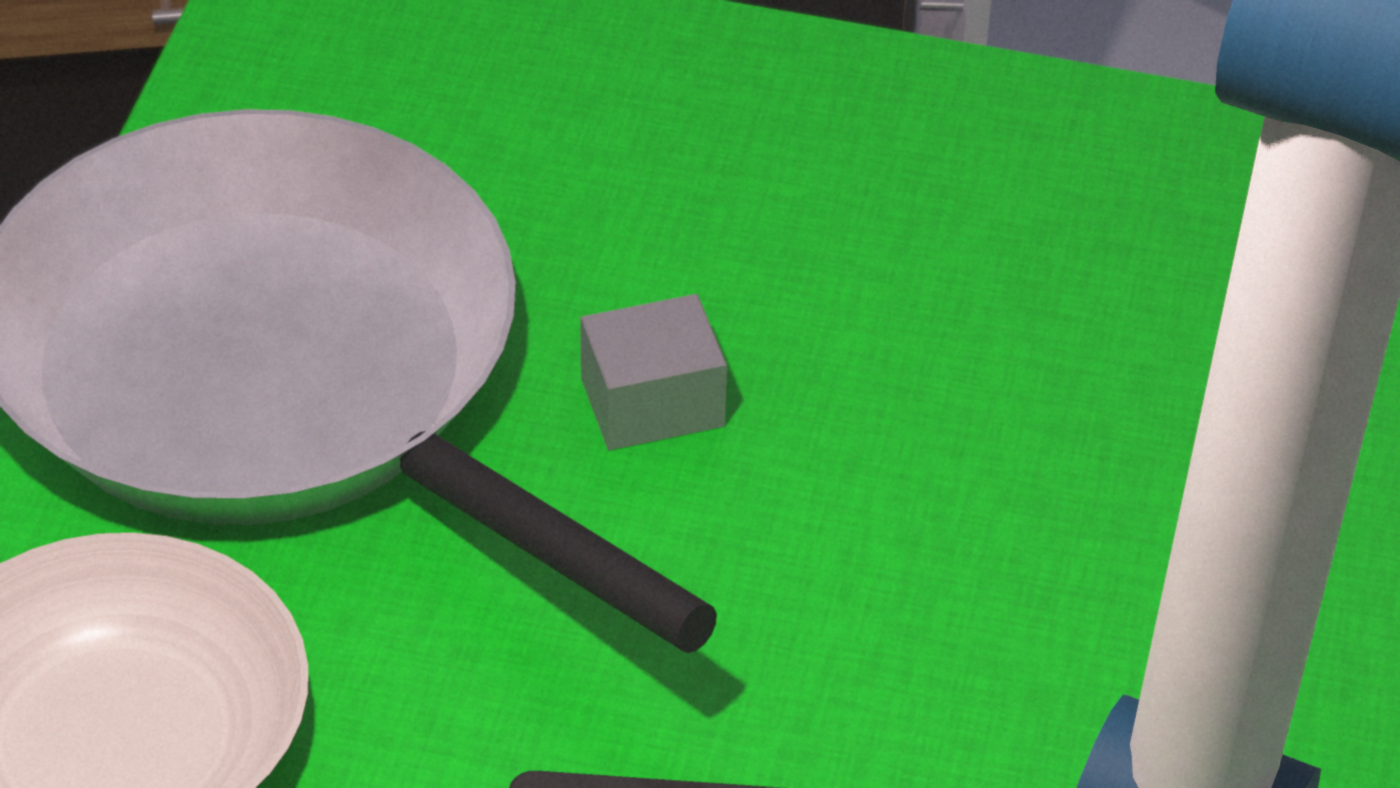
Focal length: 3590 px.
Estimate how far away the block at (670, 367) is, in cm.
165.5
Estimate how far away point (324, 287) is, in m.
1.645
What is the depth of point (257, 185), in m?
1.674
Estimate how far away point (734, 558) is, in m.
1.545
